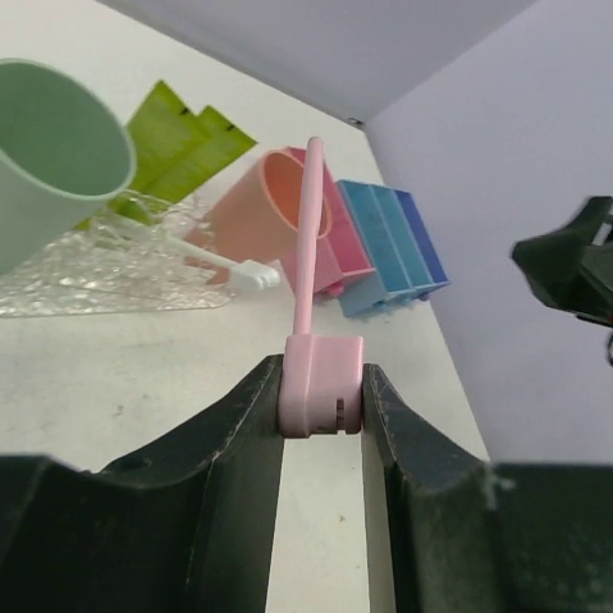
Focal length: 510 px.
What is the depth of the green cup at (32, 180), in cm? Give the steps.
Physical span ≈ 13.5 cm
Edge pixels: (1, 273), (68, 77)
Apparent span = √((68 − 1)² + (273 − 77)²) = 207 px
Depth = focal length × physical span / apparent span = 510 × 13.5 / 207 = 33.3 cm
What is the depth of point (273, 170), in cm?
45.9
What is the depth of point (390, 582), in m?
0.065
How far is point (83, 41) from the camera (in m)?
0.493
